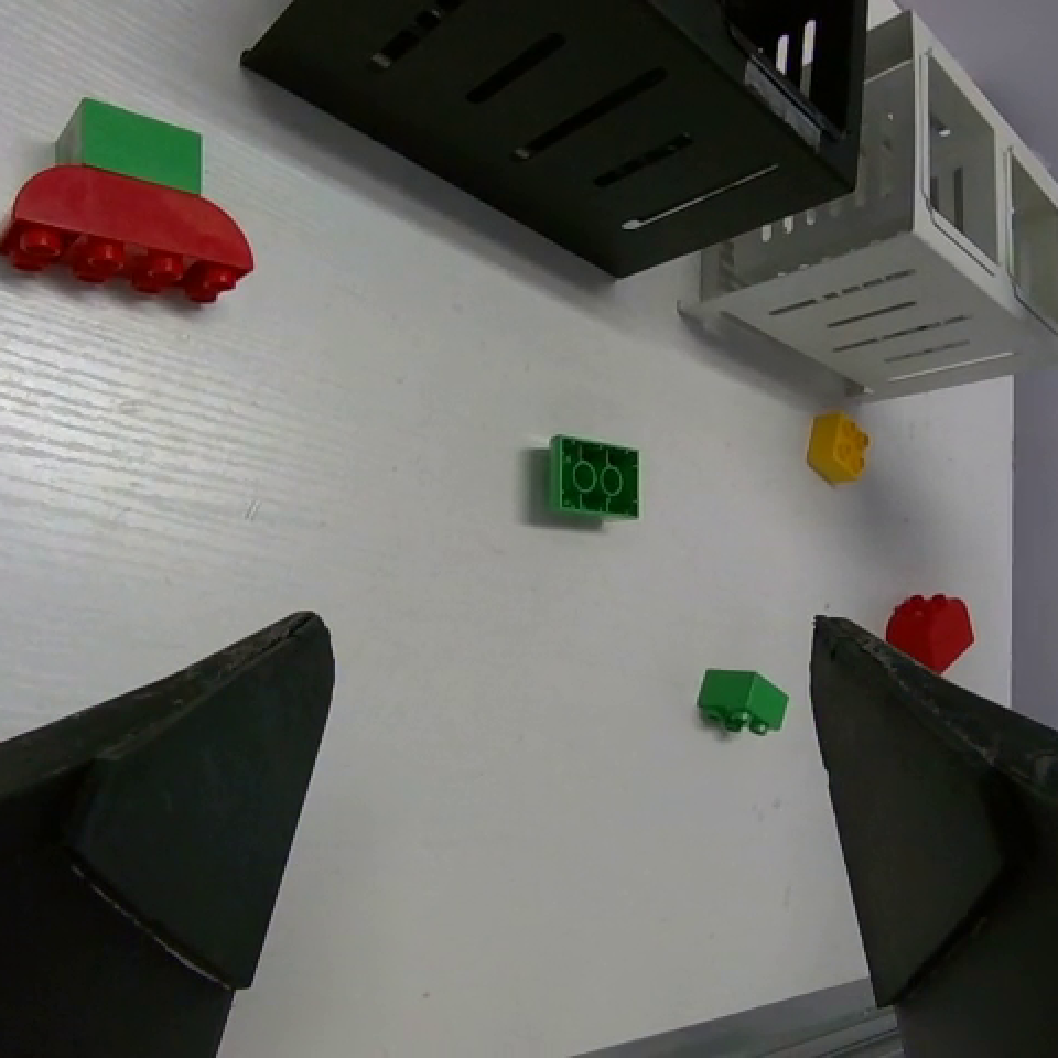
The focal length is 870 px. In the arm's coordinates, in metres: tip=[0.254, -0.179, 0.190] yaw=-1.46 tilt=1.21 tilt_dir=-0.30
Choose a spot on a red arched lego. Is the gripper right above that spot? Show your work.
Red arched lego: at (102, 221)
Where the gripper would land: (176, 645)
Gap right in the picture: about -0.041 m
Gap up in the picture: about 0.115 m
Picture right, in the arm's axes = (cos(yaw), sin(yaw)) = (cos(-1.46), sin(-1.46)) = (0.111, -0.994)
Picture up, in the arm's axes = (-sin(yaw), cos(yaw)) = (0.994, 0.111)
Move = gap right * picture right + gap up * picture up = -0.041 * (0.111, -0.994) + 0.115 * (0.994, 0.111) = (0.110, 0.054) m
Target = tip + move = (0.254, -0.179) + (0.110, 0.054) = (0.364, -0.125) m
Length of the move = sqrt(0.110^2 + 0.054^2) = 0.123 m
Lined up (within 0.02 m)? 0.123 >= 0.02, so no
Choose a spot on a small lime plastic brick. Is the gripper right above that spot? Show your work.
Small lime plastic brick: at (594, 474)
Where the gripper would land: (176, 645)
Gap right in the picture: about 0.157 m
Gap up in the picture: about 0.075 m
Picture right, in the arm's axes = (cos(yaw), sin(yaw)) = (cos(-1.46), sin(-1.46)) = (0.111, -0.994)
Picture up, in the arm's axes = (-sin(yaw), cos(yaw)) = (0.994, 0.111)
Move = gap right * picture right + gap up * picture up = 0.157 * (0.111, -0.994) + 0.075 * (0.994, 0.111) = (0.092, -0.148) m
Target = tip + move = (0.254, -0.179) + (0.092, -0.148) = (0.346, -0.327) m
Length of the move = sqrt(0.092^2 + (-0.148)^2) = 0.174 m
Lined up (within 0.02 m)? 0.174 >= 0.02, so no
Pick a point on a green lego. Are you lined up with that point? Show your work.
Green lego: at (109, 137)
Where the gripper would land: (176, 645)
Gap right in the picture: about -0.041 m
Gap up in the picture: about 0.139 m
Picture right, in the arm's axes = (cos(yaw), sin(yaw)) = (cos(-1.46), sin(-1.46)) = (0.111, -0.994)
Picture up, in the arm's axes = (-sin(yaw), cos(yaw)) = (0.994, 0.111)
Move = gap right * picture right + gap up * picture up = -0.041 * (0.111, -0.994) + 0.139 * (0.994, 0.111) = (0.134, 0.056) m
Target = tip + move = (0.254, -0.179) + (0.134, 0.056) = (0.388, -0.123) m
Length of the move = sqrt(0.134^2 + 0.056^2) = 0.145 m
Lined up (within 0.02 m)? 0.145 >= 0.02, so no
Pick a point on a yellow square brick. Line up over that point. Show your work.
Yellow square brick: at (838, 446)
Where the gripper would land: (176, 645)
Gap right in the picture: about 0.360 m
Gap up in the picture: about 0.124 m
Picture right, in the arm's axes = (cos(yaw), sin(yaw)) = (cos(-1.46), sin(-1.46)) = (0.111, -0.994)
Picture up, in the arm's axes = (-sin(yaw), cos(yaw)) = (0.994, 0.111)
Move = gap right * picture right + gap up * picture up = 0.360 * (0.111, -0.994) + 0.124 * (0.994, 0.111) = (0.163, -0.344) m
Target = tip + move = (0.254, -0.179) + (0.163, -0.344) = (0.417, -0.523) m
Length of the move = sqrt(0.163^2 + (-0.344)^2) = 0.381 m
Lined up already (within 0.02 m)? 0.381 >= 0.02, so no
